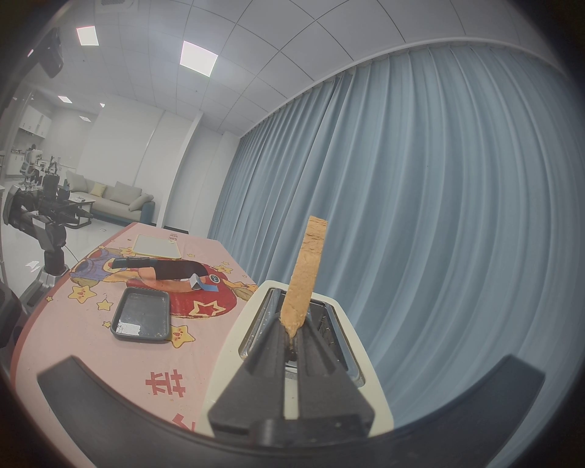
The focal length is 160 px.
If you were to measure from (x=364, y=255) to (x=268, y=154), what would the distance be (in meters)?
1.849

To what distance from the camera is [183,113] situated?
8.964 ft

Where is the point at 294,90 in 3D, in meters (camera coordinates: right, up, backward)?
(0.026, 2.038, -1.765)

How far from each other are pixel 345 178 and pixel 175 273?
1.020 meters

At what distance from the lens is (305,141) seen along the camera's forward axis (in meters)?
1.435

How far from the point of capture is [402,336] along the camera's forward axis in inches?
21.80

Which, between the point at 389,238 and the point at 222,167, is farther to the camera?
the point at 222,167

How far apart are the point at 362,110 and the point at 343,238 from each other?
999 millimetres

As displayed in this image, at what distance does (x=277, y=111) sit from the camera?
2.286 meters

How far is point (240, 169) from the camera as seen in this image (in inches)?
113.59

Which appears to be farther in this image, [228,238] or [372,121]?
[228,238]

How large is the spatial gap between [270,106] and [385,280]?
9.784 ft

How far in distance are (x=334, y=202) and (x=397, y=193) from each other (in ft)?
1.280

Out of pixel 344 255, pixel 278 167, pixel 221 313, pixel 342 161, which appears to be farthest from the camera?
pixel 278 167

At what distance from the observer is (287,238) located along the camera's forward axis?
1.275 meters

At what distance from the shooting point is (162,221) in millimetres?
2832

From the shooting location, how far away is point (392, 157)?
2.549 ft

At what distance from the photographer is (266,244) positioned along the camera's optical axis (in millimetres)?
1499

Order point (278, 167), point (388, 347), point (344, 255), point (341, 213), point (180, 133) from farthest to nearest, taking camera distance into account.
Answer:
point (180, 133), point (278, 167), point (341, 213), point (344, 255), point (388, 347)

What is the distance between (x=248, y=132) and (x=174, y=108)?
196.8 cm

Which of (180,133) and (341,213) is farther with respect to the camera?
(180,133)

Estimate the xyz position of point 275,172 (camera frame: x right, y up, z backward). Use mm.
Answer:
(-196, 706, -1749)

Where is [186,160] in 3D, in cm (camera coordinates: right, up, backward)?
(-253.5, 175.5, -317.0)
